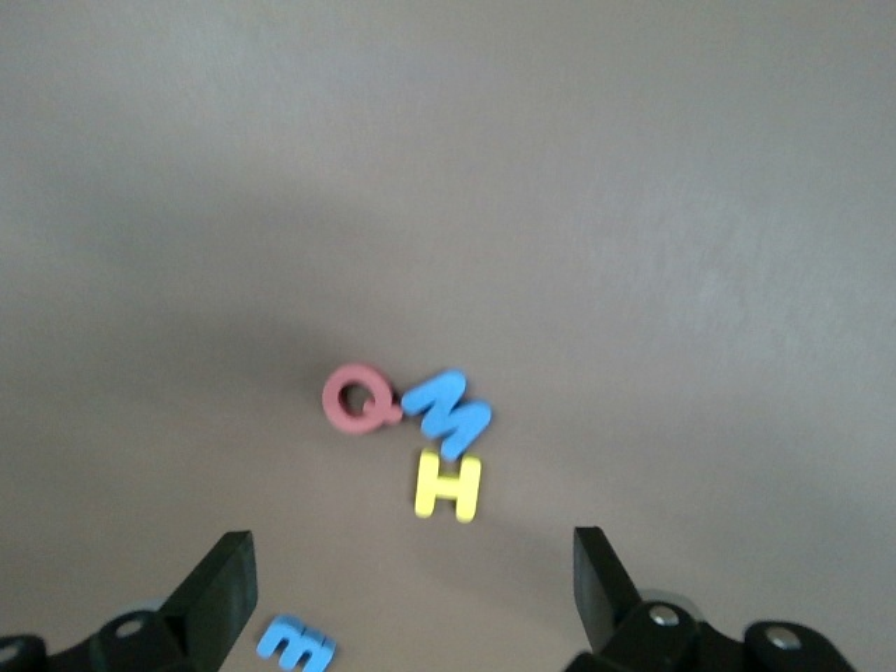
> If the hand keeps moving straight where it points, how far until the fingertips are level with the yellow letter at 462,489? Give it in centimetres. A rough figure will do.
10 centimetres
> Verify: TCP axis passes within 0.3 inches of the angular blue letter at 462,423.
no
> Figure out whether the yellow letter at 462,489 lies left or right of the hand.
right
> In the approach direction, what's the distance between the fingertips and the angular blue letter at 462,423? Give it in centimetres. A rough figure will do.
9 centimetres
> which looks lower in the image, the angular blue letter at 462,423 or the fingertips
the fingertips
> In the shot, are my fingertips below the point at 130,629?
no
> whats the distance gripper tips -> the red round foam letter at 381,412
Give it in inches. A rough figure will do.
4 inches
